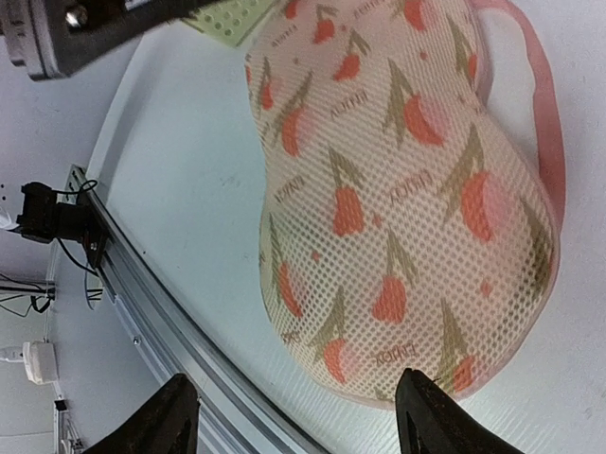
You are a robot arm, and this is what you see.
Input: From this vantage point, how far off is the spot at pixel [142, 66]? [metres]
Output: About 0.520m from the camera.
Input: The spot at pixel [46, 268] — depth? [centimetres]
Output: 62.5cm, roughly.
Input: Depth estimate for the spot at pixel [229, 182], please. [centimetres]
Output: I'd say 30.5cm.
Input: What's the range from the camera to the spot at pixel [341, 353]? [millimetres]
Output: 156mm or so.
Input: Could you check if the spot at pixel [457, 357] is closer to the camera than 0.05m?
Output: No
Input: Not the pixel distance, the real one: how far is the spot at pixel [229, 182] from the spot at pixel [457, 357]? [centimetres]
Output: Roughly 24.8cm in a straight line.
